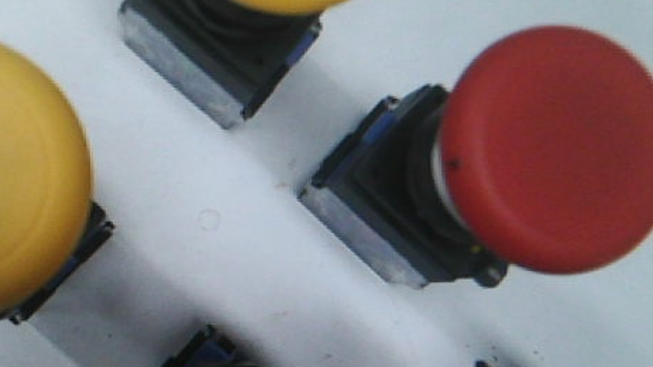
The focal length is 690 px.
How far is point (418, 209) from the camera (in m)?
0.13
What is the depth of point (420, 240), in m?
0.14
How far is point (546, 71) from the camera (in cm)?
10.4
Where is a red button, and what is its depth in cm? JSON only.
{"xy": [557, 137], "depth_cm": 10.4}
